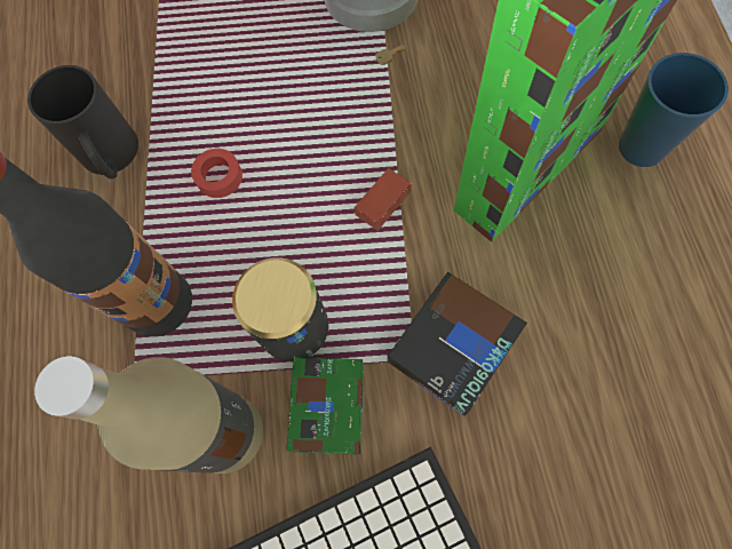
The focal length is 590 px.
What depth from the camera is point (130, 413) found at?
13.63 inches

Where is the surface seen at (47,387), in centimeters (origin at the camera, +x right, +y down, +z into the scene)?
(-16.2, 5.7, 30.0)

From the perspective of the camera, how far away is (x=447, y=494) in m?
0.542

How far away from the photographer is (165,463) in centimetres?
39.5

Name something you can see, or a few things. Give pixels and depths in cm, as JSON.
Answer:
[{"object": "bottle", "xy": [156, 414], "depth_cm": 36.7}, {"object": "mug", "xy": [87, 127], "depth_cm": 60.9}, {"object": "box", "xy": [455, 343], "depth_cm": 57.0}]

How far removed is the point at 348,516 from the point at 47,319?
37.9 cm

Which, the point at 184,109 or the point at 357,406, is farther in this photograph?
the point at 184,109

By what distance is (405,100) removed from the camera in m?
0.703

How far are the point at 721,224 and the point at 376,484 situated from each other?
1.485 feet

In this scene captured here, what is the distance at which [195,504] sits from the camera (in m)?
0.563

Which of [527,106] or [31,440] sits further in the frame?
[31,440]

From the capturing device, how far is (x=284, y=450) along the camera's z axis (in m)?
0.575

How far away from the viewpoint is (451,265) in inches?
24.82

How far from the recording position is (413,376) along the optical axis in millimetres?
573

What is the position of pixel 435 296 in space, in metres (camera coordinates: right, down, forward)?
(0.069, 0.022, 0.587)

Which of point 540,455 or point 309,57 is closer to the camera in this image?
point 540,455

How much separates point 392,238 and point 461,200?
0.084 m

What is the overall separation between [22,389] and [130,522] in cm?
18.1
